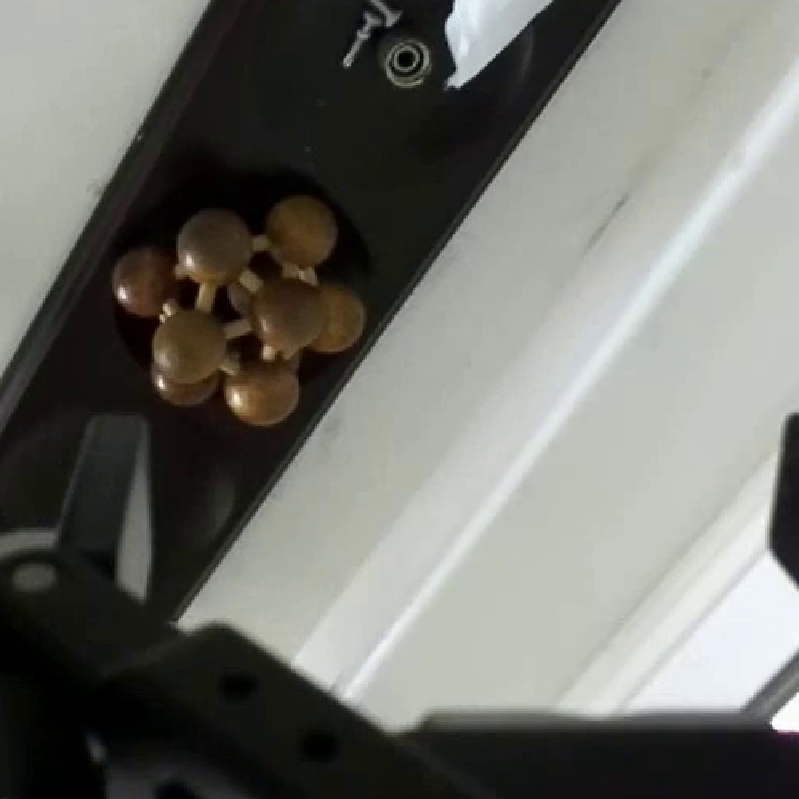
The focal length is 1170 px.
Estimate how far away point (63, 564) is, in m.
0.117
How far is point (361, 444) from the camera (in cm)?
45.7
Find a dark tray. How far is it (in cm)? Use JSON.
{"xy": [273, 124], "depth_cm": 37.4}
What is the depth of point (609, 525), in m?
0.400
